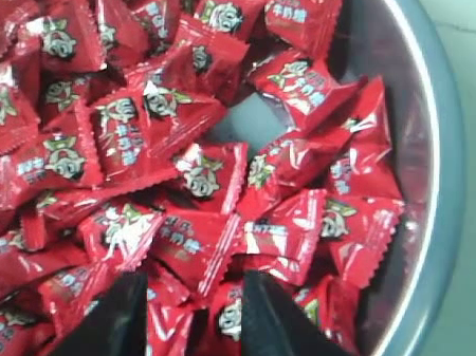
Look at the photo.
[request] Is the robot's tool lined up with the candies located at x=126, y=139, allowing 13 mm of error? (Y/N)
[reply] N.
[request] The candies located at x=126, y=139: how far in front of the fingers, along the direction the hand points?
[reply] 68 mm.
